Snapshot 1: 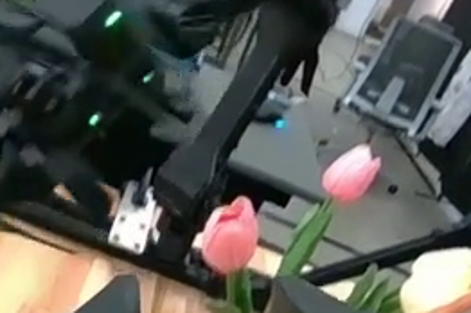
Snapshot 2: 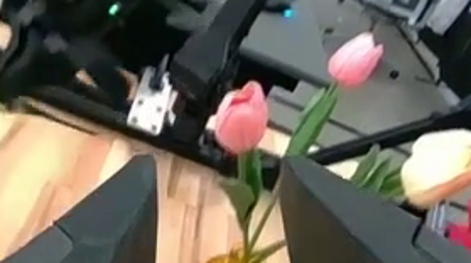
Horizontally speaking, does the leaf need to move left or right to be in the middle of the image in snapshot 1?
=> Left.
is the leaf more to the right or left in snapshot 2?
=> Right.
